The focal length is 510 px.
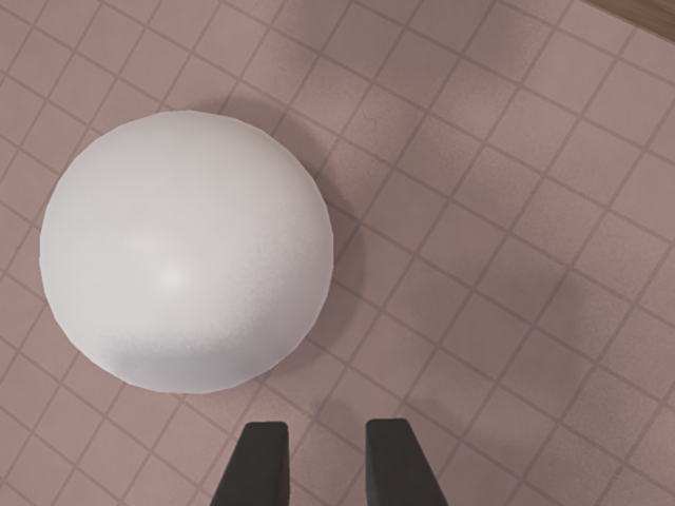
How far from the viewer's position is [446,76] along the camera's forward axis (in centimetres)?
15.0

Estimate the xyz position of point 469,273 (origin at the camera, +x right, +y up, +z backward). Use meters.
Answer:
(0.038, -0.006, -0.146)

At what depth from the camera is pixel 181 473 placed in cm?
15.7

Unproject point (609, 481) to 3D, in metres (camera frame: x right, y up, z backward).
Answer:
(0.073, -0.061, -0.137)

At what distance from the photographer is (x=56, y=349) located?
0.17 metres

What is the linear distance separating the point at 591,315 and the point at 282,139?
0.10m

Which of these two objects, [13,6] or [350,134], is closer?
[350,134]

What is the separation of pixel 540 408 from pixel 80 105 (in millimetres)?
171

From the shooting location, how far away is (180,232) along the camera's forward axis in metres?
0.09

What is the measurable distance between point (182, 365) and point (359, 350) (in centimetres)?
6.2

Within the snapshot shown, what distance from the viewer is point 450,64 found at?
0.15 m

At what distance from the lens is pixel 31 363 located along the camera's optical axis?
0.553 feet

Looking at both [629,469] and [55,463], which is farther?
[55,463]

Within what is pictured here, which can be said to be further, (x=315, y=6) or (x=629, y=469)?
(x=315, y=6)

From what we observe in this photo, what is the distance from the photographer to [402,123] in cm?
15.2

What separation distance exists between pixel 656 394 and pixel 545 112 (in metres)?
0.08

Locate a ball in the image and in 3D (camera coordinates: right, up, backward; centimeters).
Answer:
[186, 252], at (-2.7, 0.0, -9.2)

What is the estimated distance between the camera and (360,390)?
14.9 centimetres
